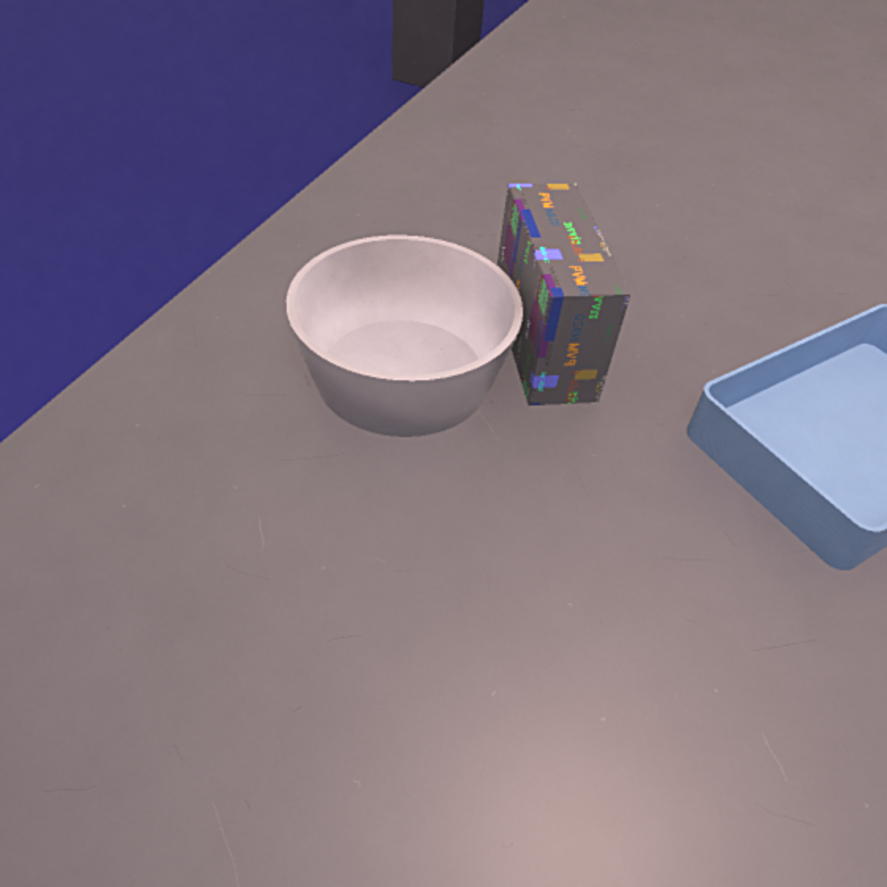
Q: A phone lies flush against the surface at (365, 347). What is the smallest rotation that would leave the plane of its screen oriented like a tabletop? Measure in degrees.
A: 0 degrees
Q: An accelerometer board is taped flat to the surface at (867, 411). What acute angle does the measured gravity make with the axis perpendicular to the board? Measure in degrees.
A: 0 degrees
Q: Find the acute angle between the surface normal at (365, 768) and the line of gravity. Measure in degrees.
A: 0 degrees
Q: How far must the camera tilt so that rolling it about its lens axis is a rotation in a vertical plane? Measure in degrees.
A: 47 degrees
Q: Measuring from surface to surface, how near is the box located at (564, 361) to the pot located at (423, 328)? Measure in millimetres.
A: 5 mm
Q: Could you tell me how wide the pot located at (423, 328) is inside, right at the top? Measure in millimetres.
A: 119 mm
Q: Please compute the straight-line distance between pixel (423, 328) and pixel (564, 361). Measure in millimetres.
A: 103 mm
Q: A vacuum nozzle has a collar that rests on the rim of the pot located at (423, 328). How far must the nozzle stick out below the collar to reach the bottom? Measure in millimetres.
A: 51 mm
